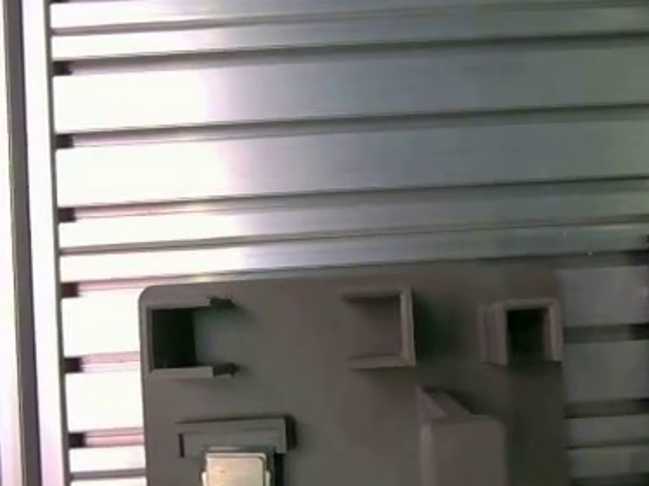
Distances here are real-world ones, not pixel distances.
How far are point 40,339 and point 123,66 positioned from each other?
153 mm

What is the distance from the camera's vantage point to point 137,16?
1.290 feet

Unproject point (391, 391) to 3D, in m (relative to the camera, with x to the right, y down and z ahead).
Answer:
(0.035, 0.077, 0.349)

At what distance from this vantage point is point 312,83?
0.380 m

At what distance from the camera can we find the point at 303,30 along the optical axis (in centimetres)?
38.4

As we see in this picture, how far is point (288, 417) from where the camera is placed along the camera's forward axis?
35.1 centimetres

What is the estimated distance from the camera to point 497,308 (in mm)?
312

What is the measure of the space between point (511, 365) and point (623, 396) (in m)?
0.064

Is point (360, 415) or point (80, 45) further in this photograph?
point (80, 45)

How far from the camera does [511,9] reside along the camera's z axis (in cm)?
37.7

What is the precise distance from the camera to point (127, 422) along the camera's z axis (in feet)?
1.197

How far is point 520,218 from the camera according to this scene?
1.187 ft

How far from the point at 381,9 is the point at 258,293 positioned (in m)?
0.168

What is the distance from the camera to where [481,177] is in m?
0.366

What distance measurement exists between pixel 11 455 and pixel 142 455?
0.228 ft

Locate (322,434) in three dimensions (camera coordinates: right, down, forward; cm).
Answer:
(-0.1, 9.9, 34.9)

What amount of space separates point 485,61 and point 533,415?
192 millimetres

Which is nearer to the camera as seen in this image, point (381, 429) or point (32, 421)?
point (381, 429)

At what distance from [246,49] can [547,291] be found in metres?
0.208

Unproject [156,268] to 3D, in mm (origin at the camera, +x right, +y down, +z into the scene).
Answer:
(-89, 14, 374)

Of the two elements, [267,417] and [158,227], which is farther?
[158,227]
